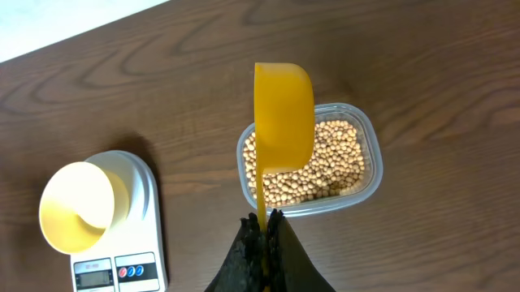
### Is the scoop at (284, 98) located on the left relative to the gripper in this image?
Nope.

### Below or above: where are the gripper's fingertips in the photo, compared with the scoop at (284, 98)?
Below.

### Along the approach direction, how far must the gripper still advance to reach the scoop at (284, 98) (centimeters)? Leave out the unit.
3.4

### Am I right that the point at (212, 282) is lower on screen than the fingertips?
Yep.

